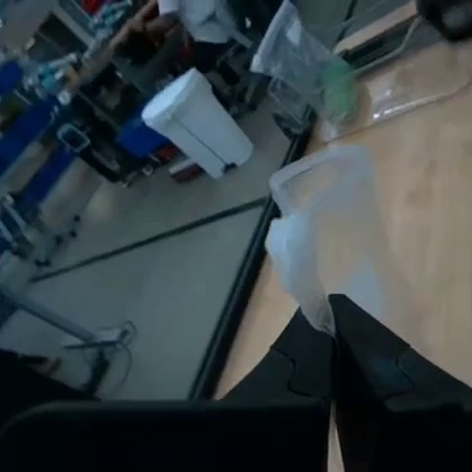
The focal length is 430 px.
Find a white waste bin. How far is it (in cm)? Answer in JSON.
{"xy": [182, 112], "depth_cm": 245.3}
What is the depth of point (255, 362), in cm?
42.6
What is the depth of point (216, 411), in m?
0.035
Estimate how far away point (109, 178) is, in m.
4.061
